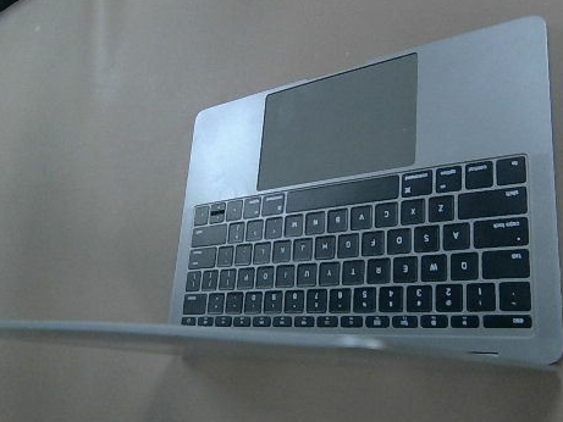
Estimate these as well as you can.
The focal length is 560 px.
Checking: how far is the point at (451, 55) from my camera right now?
About 14.7 inches.
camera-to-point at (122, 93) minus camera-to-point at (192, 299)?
About 6.4 inches further away.
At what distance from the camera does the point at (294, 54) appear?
I'd estimate 18.7 inches.
